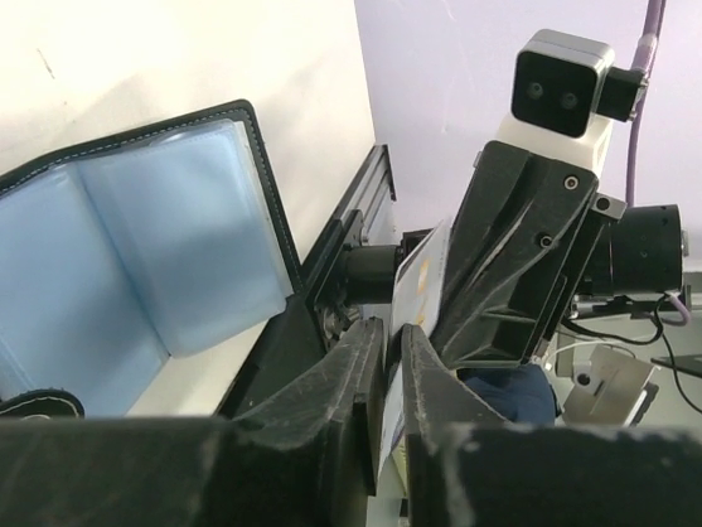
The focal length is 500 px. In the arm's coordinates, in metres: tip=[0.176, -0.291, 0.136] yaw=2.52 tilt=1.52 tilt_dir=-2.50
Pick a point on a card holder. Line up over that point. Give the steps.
Card holder: at (146, 247)
Going straight down, the gripper lands at: (44, 339)
Error right in the picture ≈ 0.024 m
Error up in the picture ≈ 0.045 m
Picture right, in the arm's axes = (cos(yaw), sin(yaw)) = (cos(2.52), sin(2.52)) = (-0.813, 0.582)
Picture up, in the arm's axes = (-sin(yaw), cos(yaw)) = (-0.582, -0.813)
Move = error right × picture right + error up × picture up = 0.024 × (-0.813, 0.582) + 0.045 × (-0.582, -0.813) = (-0.046, -0.023) m
Goal = tip + move = (0.176, -0.291) + (-0.046, -0.023) = (0.130, -0.314) m
Length of the move = √((-0.046)² + (-0.023)²) = 0.051 m
Already lined up (within 0.02 m)? 0.051 ≥ 0.02, so no
